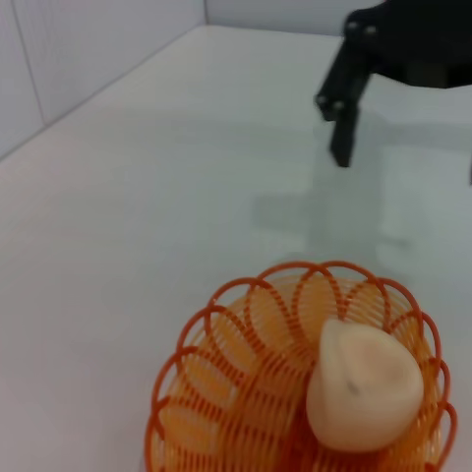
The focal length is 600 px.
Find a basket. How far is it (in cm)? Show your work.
Pixel: (208, 383)
Endpoints: (163, 366), (446, 366)
Apparent size = 446 - 163 = 283 px
Physical size: about 16.9 cm
Distance from the camera = focal length * physical size / apparent size = 600 * 16.9 / 283 = 35.8 cm
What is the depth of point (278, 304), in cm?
38.5
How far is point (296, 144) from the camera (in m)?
0.603
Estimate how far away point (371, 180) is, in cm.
55.1
